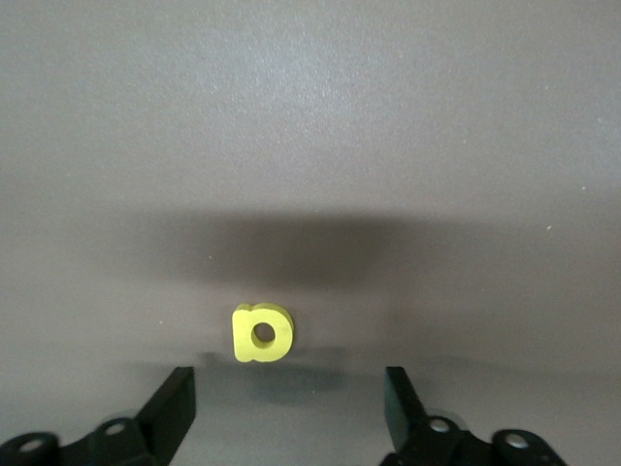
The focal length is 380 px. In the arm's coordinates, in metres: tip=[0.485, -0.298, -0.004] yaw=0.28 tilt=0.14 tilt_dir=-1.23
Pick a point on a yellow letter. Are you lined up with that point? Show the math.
Yellow letter: pixel (248, 347)
Where the gripper would land: (290, 372)
Error right in the image ≈ -0.017 m
Error up in the image ≈ 0.015 m
Image right, in the arm's axes = (cos(yaw), sin(yaw)) = (cos(0.28), sin(0.28)) = (0.961, 0.276)
Image up, in the arm's axes = (-sin(yaw), cos(yaw)) = (-0.276, 0.961)
Move = error right * image right + error up * image up = -0.017 * (0.961, 0.276) + 0.015 * (-0.276, 0.961) = (-0.020, 0.010) m
Goal = tip + move = (0.485, -0.298) + (-0.020, 0.010) = (0.465, -0.288) m
Distance to move = sqrt((-0.020)^2 + 0.010^2) = 0.022 m
Lined up (within 0.02 m)? 0.022 >= 0.02, so no
